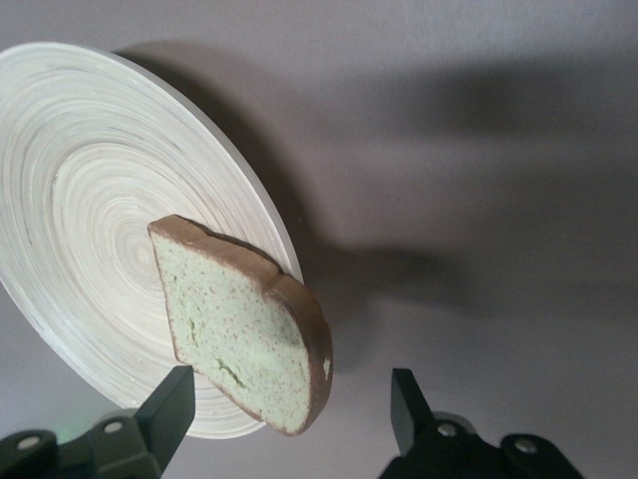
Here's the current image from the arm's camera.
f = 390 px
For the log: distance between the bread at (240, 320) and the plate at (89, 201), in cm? approx. 17cm
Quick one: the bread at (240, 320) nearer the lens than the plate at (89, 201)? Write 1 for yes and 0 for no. 1
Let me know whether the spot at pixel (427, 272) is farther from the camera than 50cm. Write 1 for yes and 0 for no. 0
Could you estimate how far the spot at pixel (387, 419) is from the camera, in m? approx. 0.29m
